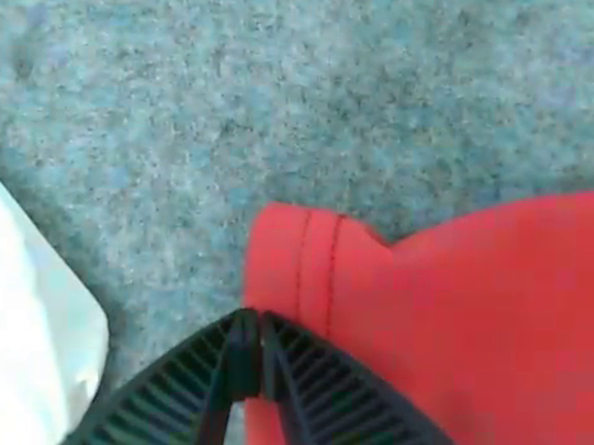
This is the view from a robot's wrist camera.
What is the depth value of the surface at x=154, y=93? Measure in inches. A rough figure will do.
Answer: 6in
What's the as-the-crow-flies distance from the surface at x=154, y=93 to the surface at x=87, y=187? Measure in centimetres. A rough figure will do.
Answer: 3cm
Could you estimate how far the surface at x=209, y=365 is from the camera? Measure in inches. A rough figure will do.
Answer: 4in
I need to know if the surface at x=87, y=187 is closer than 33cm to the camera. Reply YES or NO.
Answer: YES
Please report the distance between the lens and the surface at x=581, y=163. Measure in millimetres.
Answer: 149mm
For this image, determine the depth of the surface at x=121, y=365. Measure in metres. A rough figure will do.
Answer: 0.14m
